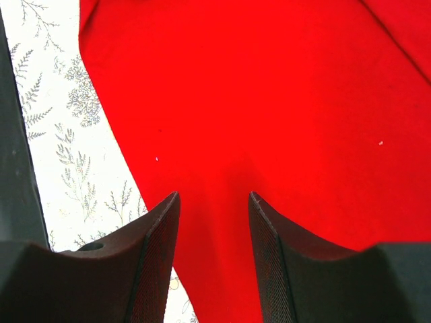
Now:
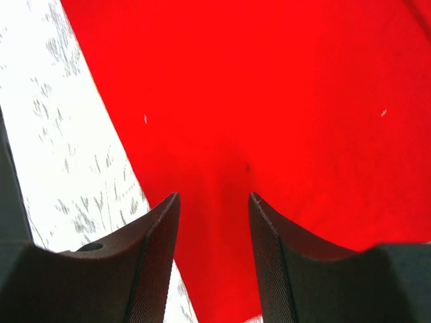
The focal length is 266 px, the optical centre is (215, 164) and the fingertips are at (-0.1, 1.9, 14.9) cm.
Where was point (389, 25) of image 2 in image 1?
[378, 62]
